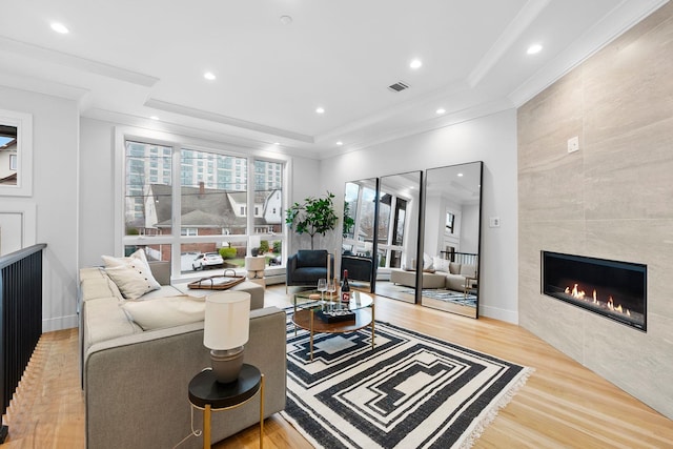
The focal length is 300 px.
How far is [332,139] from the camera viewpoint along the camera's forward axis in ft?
17.7

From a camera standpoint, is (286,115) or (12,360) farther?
(286,115)

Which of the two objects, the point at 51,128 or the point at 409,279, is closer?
the point at 51,128

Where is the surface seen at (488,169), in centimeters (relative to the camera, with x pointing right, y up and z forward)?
(194, 70, 381)

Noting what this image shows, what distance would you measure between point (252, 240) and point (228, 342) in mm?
4247

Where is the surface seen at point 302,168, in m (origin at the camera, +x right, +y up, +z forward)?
(-0.71, 1.16, 6.20)

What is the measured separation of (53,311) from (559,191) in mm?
5432

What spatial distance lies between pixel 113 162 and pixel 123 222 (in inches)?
32.9

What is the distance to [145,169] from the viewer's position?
14.9ft

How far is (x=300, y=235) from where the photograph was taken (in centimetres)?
614

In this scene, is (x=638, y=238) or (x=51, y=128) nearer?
(x=638, y=238)

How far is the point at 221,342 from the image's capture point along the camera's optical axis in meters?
1.27

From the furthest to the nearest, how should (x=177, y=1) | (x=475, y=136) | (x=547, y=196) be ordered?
(x=475, y=136) > (x=547, y=196) > (x=177, y=1)

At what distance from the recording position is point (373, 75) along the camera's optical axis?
3277 mm

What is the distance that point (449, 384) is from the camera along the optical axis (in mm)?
2209

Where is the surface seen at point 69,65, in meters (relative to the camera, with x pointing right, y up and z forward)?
(-2.54, 1.51, 2.84)

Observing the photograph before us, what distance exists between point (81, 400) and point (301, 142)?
4.59 metres

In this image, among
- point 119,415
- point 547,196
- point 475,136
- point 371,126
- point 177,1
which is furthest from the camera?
point 371,126

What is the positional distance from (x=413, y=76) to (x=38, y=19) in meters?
3.33

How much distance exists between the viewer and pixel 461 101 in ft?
12.1

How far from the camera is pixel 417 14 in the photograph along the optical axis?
2342 millimetres

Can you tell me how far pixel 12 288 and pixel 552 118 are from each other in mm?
4561

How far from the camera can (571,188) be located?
8.92ft
